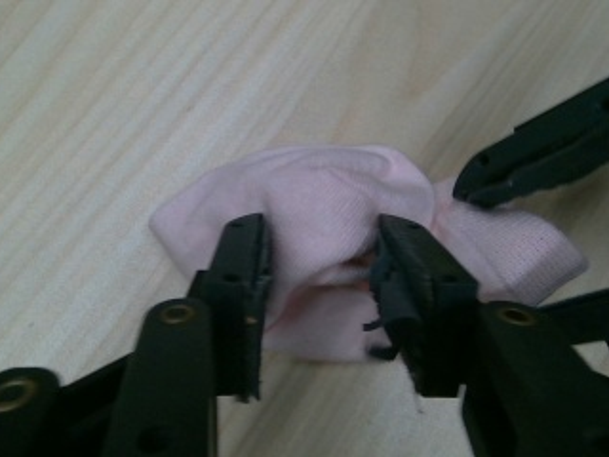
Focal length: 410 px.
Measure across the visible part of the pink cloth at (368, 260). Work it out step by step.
Actual size ≈ 5.6 cm
Edges: (368, 147), (368, 347)
Apparent size = 347 − 147 = 200 px
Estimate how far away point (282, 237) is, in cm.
9.0
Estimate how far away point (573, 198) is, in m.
0.13
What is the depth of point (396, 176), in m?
0.11
